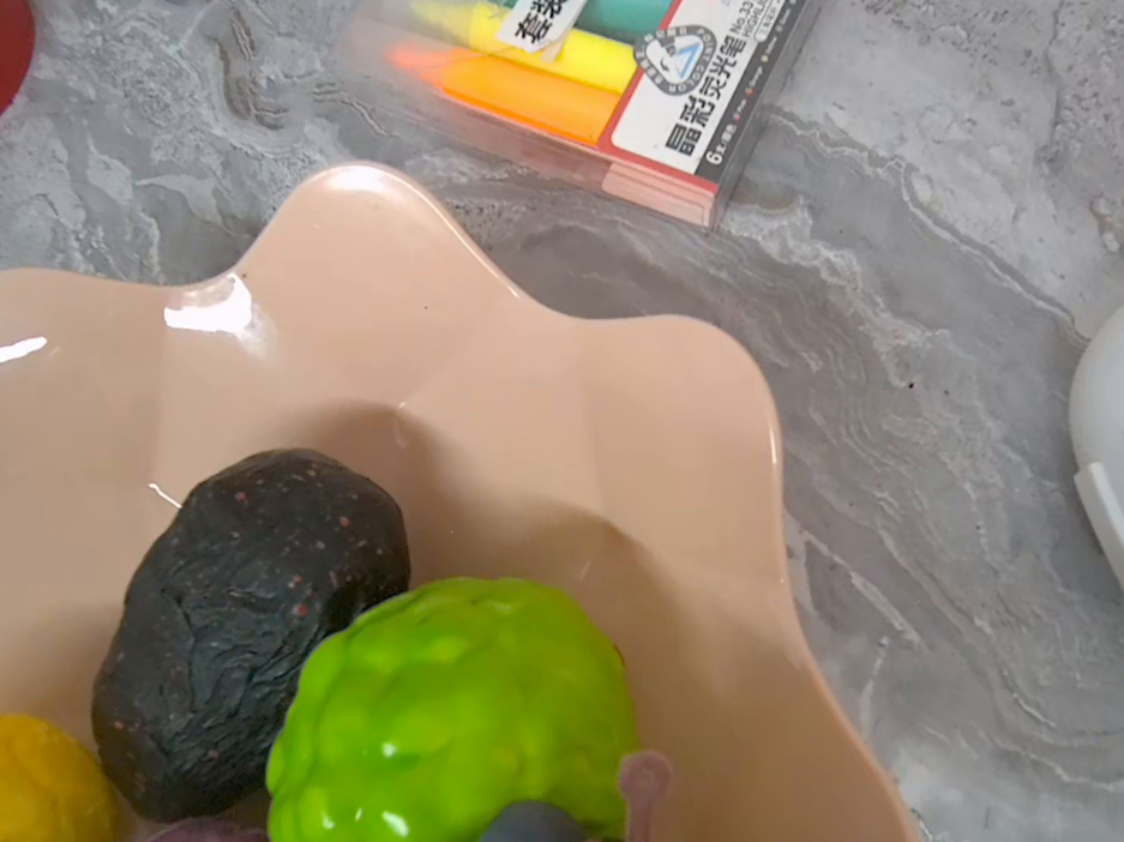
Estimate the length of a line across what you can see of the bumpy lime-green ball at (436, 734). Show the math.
True size ~ 7.0 cm
Edges: (268, 784), (626, 679)
Size in pixels = sqrt((626 - 268)**2 + (784 - 679)**2) = 373 px
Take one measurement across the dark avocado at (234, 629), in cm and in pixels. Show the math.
True size ~ 8.5 cm
Edges: (119, 793), (349, 468)
Size in pixels = sqrt((349 - 119)**2 + (793 - 468)**2) = 398 px
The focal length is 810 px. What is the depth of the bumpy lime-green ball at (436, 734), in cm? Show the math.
Distance = focal length * true size / size in pixels = 810 * 7.0 / 373 = 15.2 cm
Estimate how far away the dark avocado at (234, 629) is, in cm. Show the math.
Distance = focal length * true size / size in pixels = 810 * 8.5 / 398 = 17.3 cm
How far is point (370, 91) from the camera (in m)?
0.28
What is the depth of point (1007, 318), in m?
0.23
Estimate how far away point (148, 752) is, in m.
0.18
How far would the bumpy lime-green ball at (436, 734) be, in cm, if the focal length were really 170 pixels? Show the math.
Distance = focal length * true size / size in pixels = 170 * 7.0 / 373 = 3.2 cm
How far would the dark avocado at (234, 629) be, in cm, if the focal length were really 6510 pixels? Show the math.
Distance = focal length * true size / size in pixels = 6510 * 8.5 / 398 = 139.0 cm
